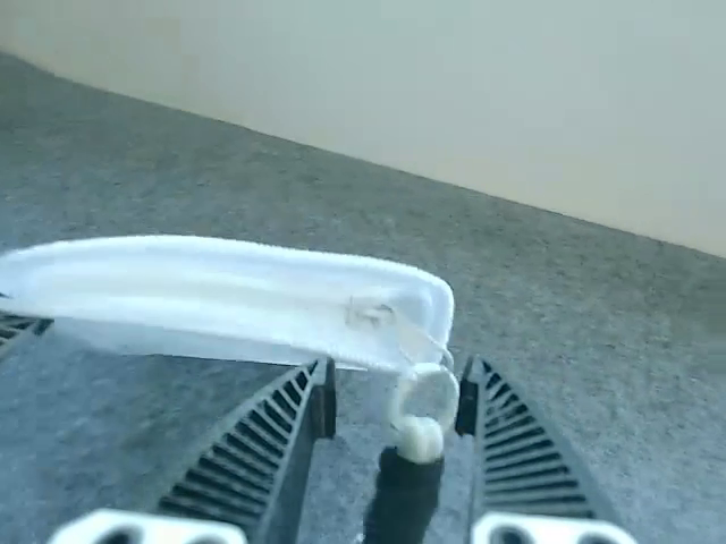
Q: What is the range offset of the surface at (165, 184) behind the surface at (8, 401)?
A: 7.0 inches
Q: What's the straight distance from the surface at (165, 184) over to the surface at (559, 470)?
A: 17.5 inches
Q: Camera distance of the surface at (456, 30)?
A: 16.9 inches
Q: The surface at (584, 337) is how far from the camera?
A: 14.5 inches
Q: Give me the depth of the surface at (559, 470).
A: 3.5 inches
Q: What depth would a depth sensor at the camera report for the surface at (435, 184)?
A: 20.1 inches
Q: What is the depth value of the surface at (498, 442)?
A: 3.8 inches
